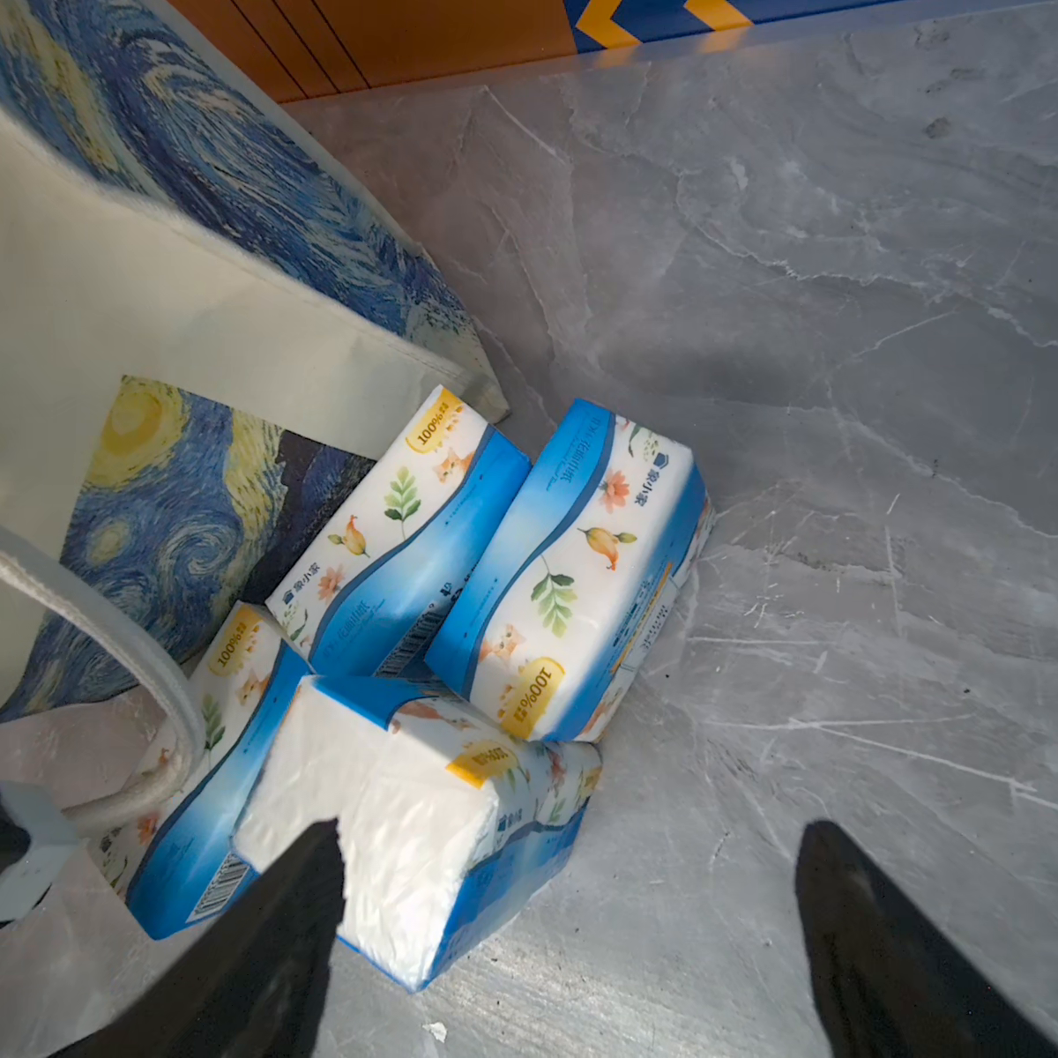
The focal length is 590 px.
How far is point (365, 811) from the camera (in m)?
0.203
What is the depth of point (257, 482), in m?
0.285
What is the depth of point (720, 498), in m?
0.328
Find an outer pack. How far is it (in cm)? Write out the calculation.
Location: (566, 567)
Edge pixels: (499, 722), (659, 435)
Size in pixels = √((659 - 499)² + (722 - 435)²) = 329 px
Real size ≈ 12.9 cm
Distance = focal length · real size / size in pixels = 590 · 12.9 / 329 = 23.1 cm
